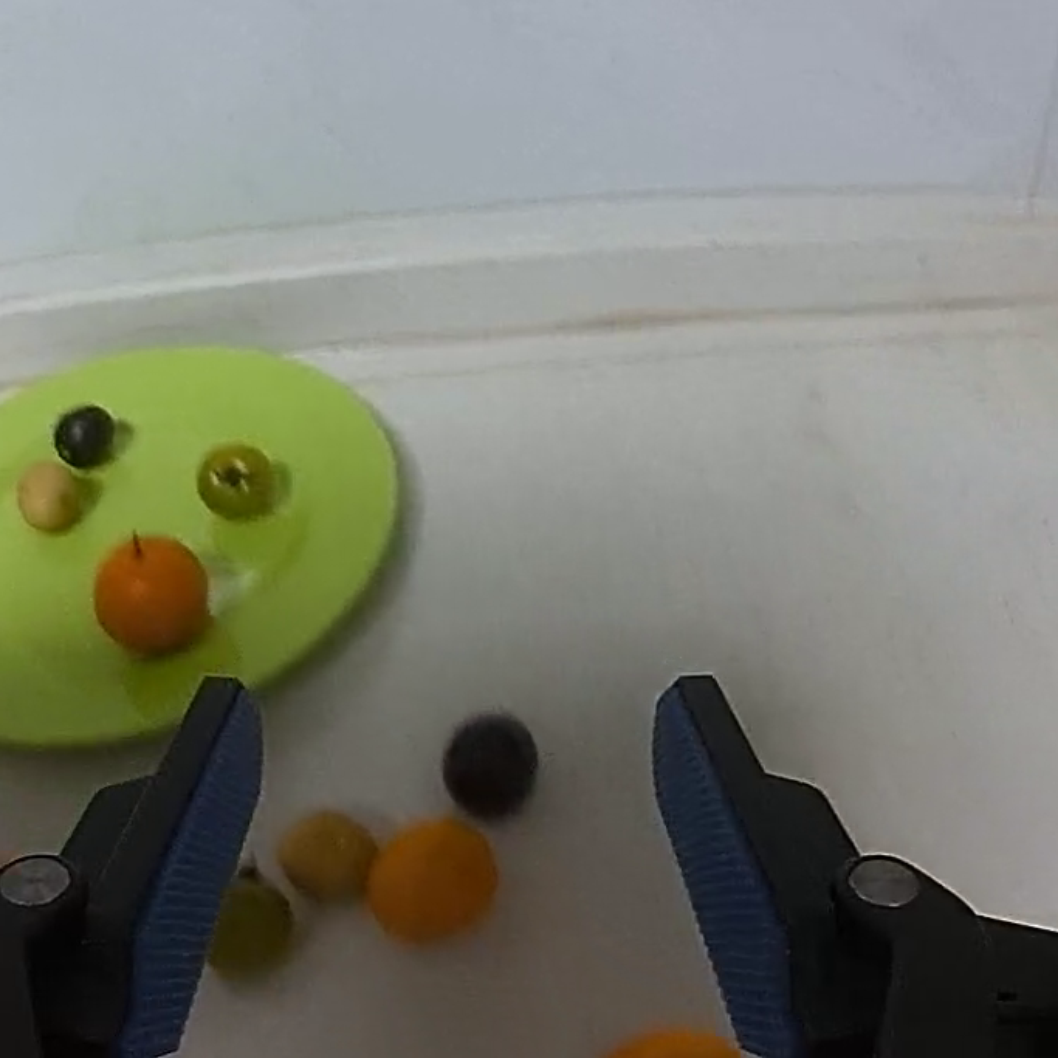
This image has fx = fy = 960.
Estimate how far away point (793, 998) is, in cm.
6.4
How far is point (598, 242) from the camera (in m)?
0.437
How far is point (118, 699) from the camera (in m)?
0.282
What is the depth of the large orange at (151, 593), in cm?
31.2
